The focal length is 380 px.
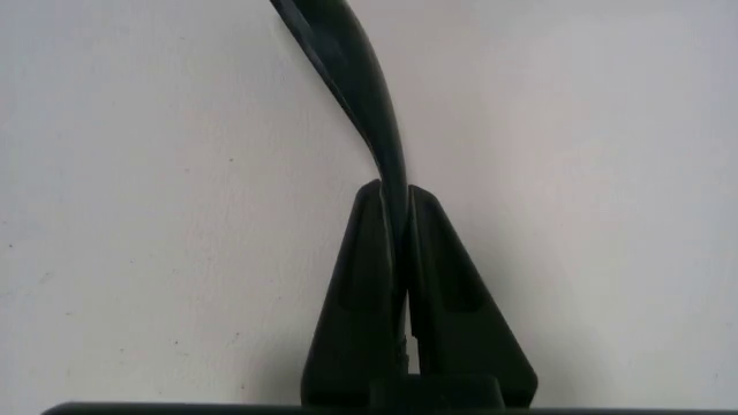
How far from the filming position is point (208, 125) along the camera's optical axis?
0.12 m

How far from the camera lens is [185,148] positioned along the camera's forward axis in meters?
0.12

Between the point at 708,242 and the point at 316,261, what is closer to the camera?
the point at 316,261

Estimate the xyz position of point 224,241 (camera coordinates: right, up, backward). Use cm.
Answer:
(-4.6, -1.2, -12.2)

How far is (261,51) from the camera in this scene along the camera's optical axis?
0.13 metres

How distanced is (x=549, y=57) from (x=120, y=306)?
0.613 ft

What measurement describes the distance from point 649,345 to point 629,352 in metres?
0.01

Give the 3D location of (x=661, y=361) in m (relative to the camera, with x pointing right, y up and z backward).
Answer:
(0.125, -0.066, -0.157)

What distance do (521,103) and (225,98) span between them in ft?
0.38

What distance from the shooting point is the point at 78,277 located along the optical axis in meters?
0.11

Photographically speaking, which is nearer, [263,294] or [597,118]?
[263,294]

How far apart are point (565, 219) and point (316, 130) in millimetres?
107

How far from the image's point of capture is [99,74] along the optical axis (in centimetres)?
11.9

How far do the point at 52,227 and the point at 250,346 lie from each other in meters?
0.07

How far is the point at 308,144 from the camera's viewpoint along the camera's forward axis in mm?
132

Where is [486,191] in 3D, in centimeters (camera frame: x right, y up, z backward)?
(4.6, 0.5, -14.6)

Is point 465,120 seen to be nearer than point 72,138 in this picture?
No

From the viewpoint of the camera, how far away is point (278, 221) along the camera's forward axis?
0.13 metres

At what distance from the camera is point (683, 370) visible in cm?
15.9

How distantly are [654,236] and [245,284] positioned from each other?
171 mm

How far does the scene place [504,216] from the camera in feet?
0.48
